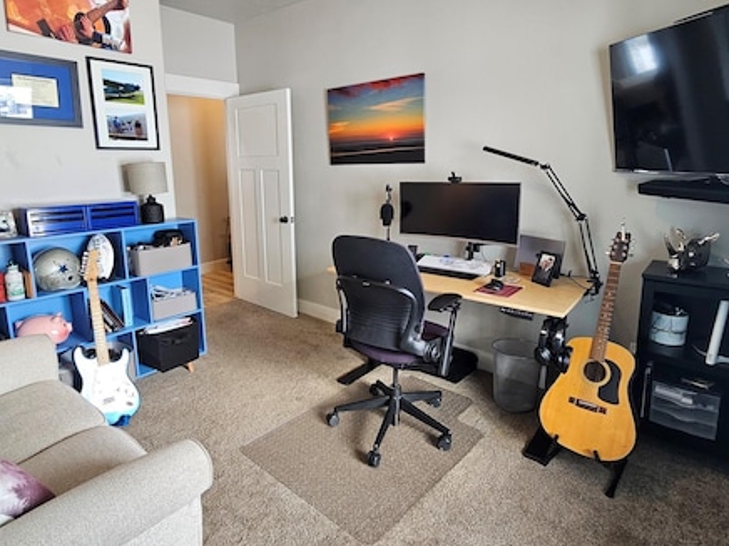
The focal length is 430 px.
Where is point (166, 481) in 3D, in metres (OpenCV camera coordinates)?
(-0.48, 0.50, 1.08)

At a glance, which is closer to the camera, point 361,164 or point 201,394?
point 201,394

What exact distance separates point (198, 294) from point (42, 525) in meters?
2.08

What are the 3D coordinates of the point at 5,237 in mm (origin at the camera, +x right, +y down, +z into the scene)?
(-1829, -190, 2169)

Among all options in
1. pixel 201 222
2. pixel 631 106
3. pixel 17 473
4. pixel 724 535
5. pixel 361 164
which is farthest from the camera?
pixel 201 222

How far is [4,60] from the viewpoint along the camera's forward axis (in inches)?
84.9

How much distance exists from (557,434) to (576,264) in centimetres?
96

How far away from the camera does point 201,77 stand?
3.63 m

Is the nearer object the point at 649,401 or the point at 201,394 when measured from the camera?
the point at 649,401

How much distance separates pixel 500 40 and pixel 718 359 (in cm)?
197

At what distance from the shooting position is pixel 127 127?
266 cm

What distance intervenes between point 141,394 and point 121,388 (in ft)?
1.13

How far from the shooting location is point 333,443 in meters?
2.19

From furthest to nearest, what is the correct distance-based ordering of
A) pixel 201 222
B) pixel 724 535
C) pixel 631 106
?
pixel 201 222 > pixel 631 106 > pixel 724 535

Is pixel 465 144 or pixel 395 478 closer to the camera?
pixel 395 478

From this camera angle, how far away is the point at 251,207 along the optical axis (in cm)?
392

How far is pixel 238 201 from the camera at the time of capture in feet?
13.2

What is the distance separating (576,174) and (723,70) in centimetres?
78

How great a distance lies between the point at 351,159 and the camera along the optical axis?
332cm

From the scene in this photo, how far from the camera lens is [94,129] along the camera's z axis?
2.53 m

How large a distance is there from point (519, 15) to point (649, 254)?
1.50 metres

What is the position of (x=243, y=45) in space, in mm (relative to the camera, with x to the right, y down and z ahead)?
(-1114, -2102, 3783)

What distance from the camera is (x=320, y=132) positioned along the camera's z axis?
11.4 ft
